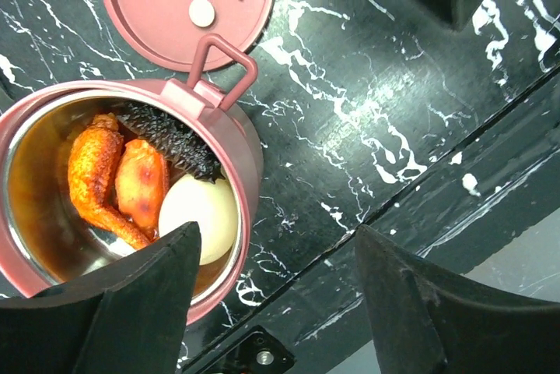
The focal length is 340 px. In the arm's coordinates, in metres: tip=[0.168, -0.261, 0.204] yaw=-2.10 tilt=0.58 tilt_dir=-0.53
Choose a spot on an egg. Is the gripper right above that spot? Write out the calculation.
Egg: pixel (199, 202)
Going straight down, the gripper lands at: (278, 152)
Offset right in the picture ≈ -0.045 m
Offset up in the picture ≈ -0.003 m
Picture right, in the arm's axes = (cos(yaw), sin(yaw)) = (cos(-2.10), sin(-2.10)) = (-0.505, -0.863)
Picture up, in the arm's axes = (-sin(yaw), cos(yaw)) = (0.863, -0.505)
Move = offset right * picture right + offset up * picture up = -0.045 * (-0.505, -0.863) + (-0.003) * (0.863, -0.505) = (0.020, 0.040) m
Goal = tip + move = (0.168, -0.261) + (0.020, 0.040) = (0.188, -0.221) m
Length of the move = sqrt(0.020^2 + 0.040^2) = 0.045 m
Lined up (within 0.02 m)? 0.045 >= 0.02, so no
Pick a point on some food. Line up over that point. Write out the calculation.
Food: pixel (142, 174)
Going straight down, the gripper lands at: (278, 152)
Offset right in the picture ≈ -0.084 m
Offset up in the picture ≈ 0.009 m, ignoring height (the point only appears below the landing spot because of the viewpoint)
Picture right, in the arm's axes = (cos(yaw), sin(yaw)) = (cos(-2.10), sin(-2.10)) = (-0.505, -0.863)
Picture up, in the arm's axes = (-sin(yaw), cos(yaw)) = (0.863, -0.505)
Move = offset right * picture right + offset up * picture up = -0.084 * (-0.505, -0.863) + 0.009 * (0.863, -0.505) = (0.050, 0.068) m
Goal = tip + move = (0.168, -0.261) + (0.050, 0.068) = (0.218, -0.193) m
Length of the move = sqrt(0.050^2 + 0.068^2) = 0.084 m
Lined up before moving (within 0.02 m)? 0.084 >= 0.02, so no
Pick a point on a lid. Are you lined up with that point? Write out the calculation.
Lid: pixel (162, 26)
Going straight down, the gripper lands at: (278, 152)
Offset right in the picture ≈ -0.102 m
Offset up in the picture ≈ 0.112 m
Picture right, in the arm's axes = (cos(yaw), sin(yaw)) = (cos(-2.10), sin(-2.10)) = (-0.505, -0.863)
Picture up, in the arm's axes = (-sin(yaw), cos(yaw)) = (0.863, -0.505)
Move = offset right * picture right + offset up * picture up = -0.102 * (-0.505, -0.863) + 0.112 * (0.863, -0.505) = (0.148, 0.031) m
Goal = tip + move = (0.168, -0.261) + (0.148, 0.031) = (0.316, -0.230) m
Length of the move = sqrt(0.148^2 + 0.031^2) = 0.151 m
Lined up (within 0.02 m)? 0.151 >= 0.02, so no
